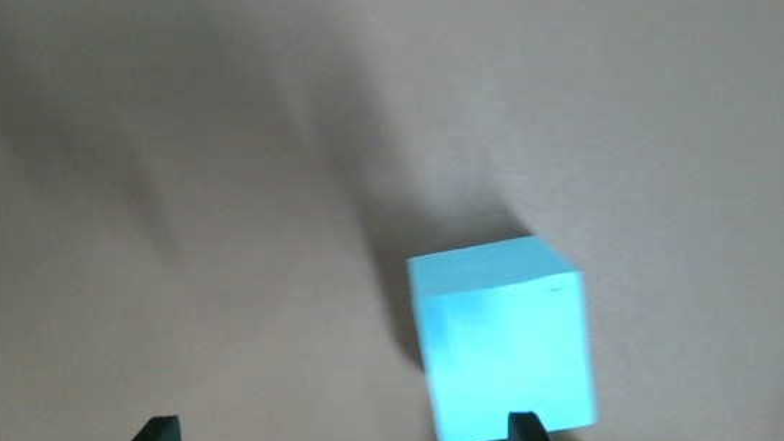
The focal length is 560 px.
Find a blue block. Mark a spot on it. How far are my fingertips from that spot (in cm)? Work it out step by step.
Where the fingertips would meet: pixel (346, 420), depth ≈ 16.4 cm
Blue block: pixel (498, 305), depth ≈ 19.2 cm
Ahead = object depth − fingertip depth = 19.2 − 16.4 = 2.8 cm
Right of the fingertips ≈ 5.1 cm
Down from the fingertips ≈ -3.0 cm
Total distance = √(ahead² + right² + down²) = √(2.8² + 5.1² + (-3.0)²) = 6.5 cm
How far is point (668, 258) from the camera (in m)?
0.252
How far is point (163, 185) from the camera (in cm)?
24.4
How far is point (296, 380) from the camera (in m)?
0.262
